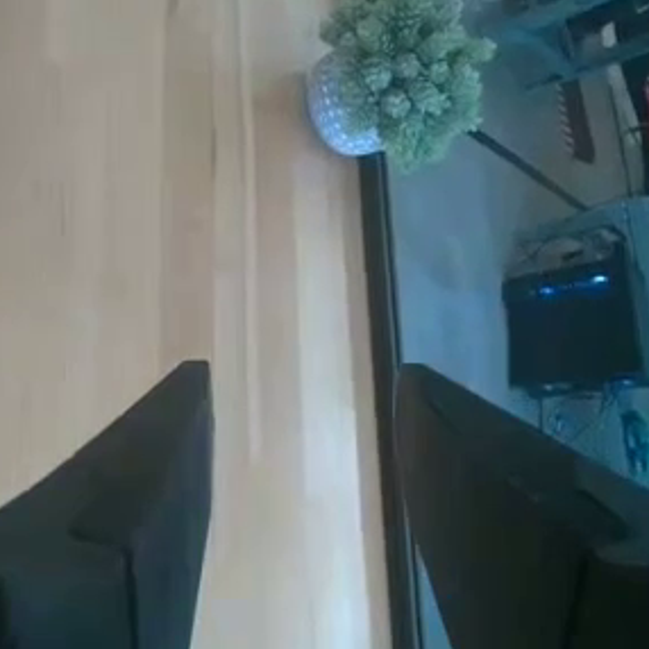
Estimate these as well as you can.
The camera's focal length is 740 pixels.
<question>how wide the plant near <407, 53> is?</question>
<answer>141 mm</answer>
